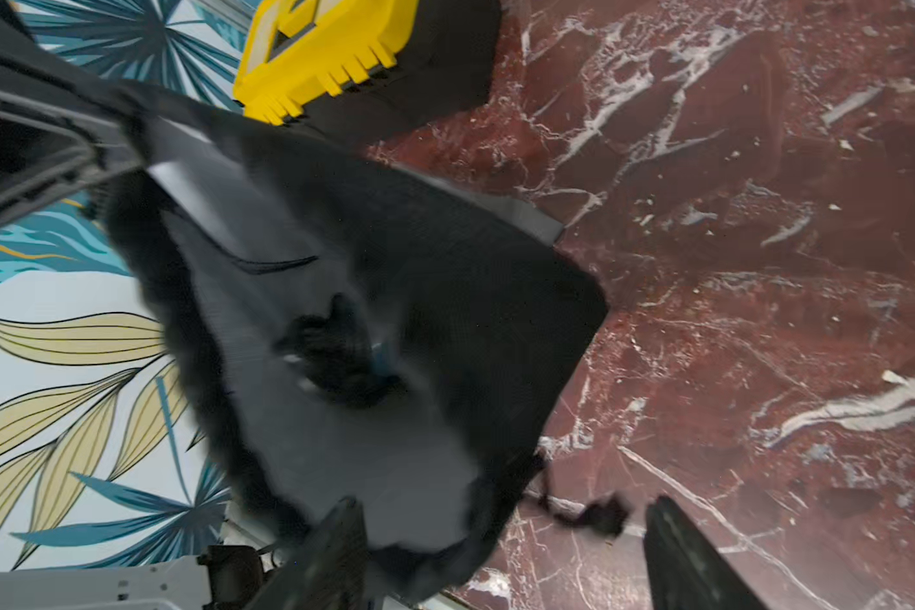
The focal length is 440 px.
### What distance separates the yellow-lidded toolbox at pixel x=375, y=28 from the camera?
about 16.3 in

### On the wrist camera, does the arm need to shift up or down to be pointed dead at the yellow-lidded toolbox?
up

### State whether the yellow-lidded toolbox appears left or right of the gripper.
left

